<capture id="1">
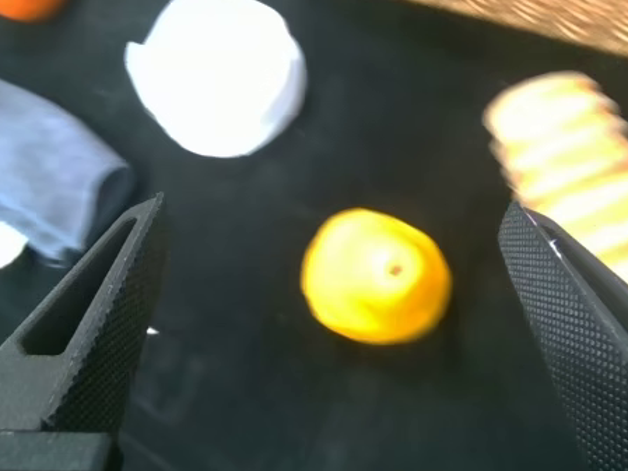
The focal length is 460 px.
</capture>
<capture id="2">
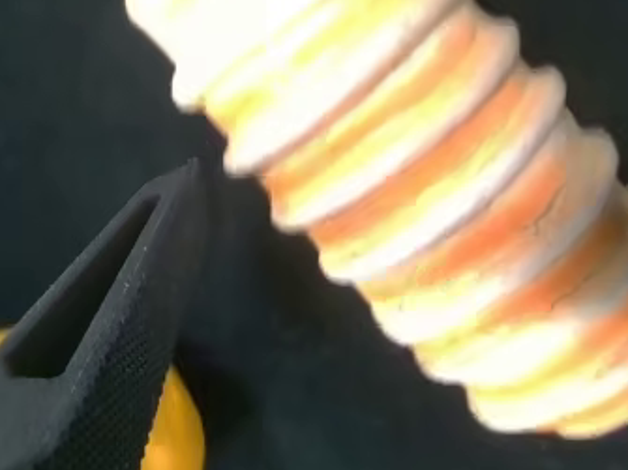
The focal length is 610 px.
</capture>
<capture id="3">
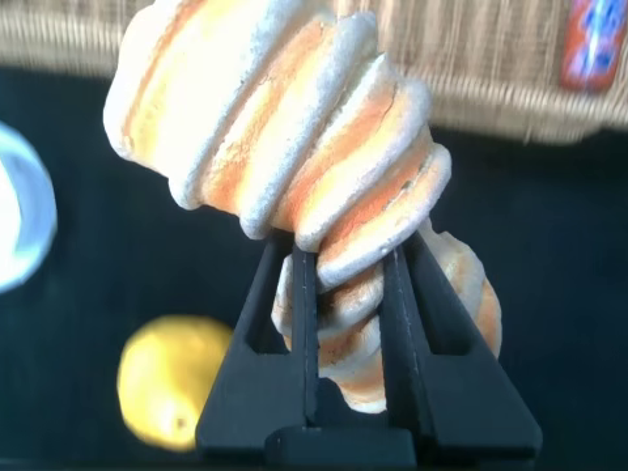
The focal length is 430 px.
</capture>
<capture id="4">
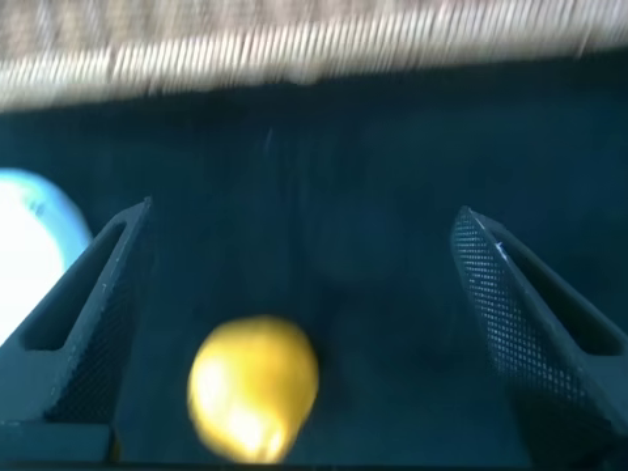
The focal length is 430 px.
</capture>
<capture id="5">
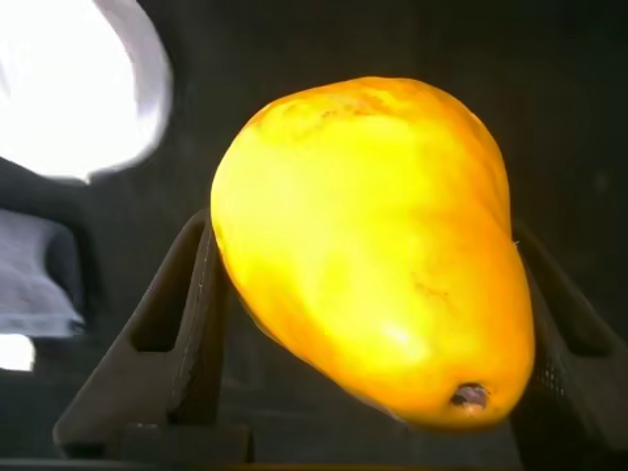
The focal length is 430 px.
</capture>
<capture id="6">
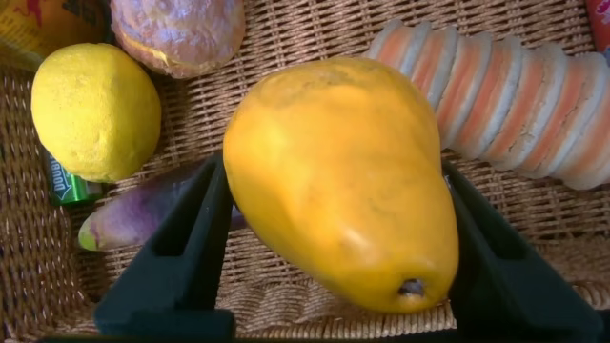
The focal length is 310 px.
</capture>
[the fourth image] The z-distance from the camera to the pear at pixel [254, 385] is 21.2 cm.
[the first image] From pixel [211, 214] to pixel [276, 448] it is 15.0 cm.
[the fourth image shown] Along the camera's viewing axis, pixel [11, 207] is 21.0 cm out.
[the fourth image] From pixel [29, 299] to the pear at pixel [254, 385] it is 13.7 cm.
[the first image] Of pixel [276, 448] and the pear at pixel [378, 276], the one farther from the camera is pixel [276, 448].
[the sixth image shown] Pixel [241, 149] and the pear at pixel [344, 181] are 3.3 cm apart.
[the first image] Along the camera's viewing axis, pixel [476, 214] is 26.3 cm out.
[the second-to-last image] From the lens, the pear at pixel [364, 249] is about 7.1 cm away.
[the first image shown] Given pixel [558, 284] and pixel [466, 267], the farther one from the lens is pixel [466, 267].
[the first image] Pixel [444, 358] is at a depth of 25.3 cm.
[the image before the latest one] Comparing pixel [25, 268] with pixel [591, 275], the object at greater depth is pixel [25, 268].
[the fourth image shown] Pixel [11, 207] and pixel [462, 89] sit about 25.0 cm from each other.
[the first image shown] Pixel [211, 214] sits 30.0 cm from the camera.
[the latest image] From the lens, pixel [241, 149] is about 8.7 cm away.
